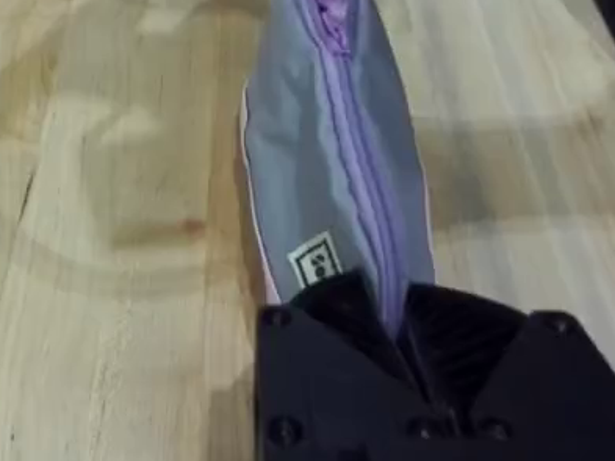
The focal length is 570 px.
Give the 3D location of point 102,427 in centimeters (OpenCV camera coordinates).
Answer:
(-8.5, 8.2, 22.7)

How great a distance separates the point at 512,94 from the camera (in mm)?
381

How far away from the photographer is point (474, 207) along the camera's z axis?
327 mm

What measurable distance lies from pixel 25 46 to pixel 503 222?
291 mm

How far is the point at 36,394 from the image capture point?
228 millimetres

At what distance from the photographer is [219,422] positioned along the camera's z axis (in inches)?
9.41

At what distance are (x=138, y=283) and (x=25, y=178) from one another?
0.08 m

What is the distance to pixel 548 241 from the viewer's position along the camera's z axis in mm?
325

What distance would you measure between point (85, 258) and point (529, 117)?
11.02 inches

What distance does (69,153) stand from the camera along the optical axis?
11.42 inches

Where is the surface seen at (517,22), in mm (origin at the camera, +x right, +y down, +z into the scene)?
(146, -146, 421)

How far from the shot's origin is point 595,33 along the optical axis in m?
0.43

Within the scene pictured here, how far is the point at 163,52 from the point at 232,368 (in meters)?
0.20

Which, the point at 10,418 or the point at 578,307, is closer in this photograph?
the point at 10,418

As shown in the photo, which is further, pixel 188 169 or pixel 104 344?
pixel 188 169

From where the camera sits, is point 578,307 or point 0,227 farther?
point 578,307

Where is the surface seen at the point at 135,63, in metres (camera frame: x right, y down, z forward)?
(-0.102, -0.099, 0.331)

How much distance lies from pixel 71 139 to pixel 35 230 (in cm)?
5.8

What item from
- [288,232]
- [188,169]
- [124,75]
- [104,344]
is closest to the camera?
[288,232]

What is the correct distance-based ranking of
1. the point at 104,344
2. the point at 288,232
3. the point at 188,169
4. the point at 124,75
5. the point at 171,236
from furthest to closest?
the point at 124,75 > the point at 188,169 > the point at 171,236 > the point at 104,344 > the point at 288,232

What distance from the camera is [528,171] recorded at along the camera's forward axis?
1.146 feet

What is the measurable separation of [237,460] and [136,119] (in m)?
0.19

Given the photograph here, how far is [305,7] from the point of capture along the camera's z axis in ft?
0.73
